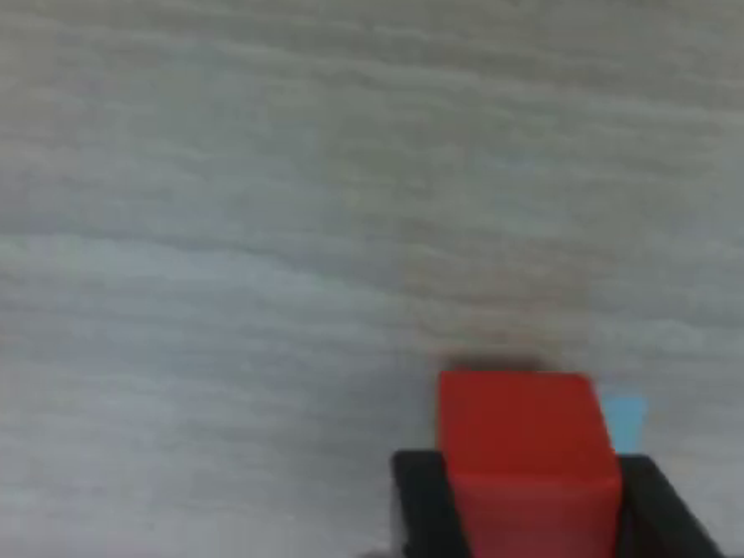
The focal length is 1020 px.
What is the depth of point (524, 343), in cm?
17.8
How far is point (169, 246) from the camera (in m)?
0.17
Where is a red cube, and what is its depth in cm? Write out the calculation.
Position in the image: (527, 450)
Edges: (447, 464), (617, 464)
Span in the image = 617 - 447 = 170 px
Actual span ≈ 2.5 cm
Depth = focal length · actual span / span in the image = 1020 · 2.5 / 170 = 15.0 cm
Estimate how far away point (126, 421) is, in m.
0.19
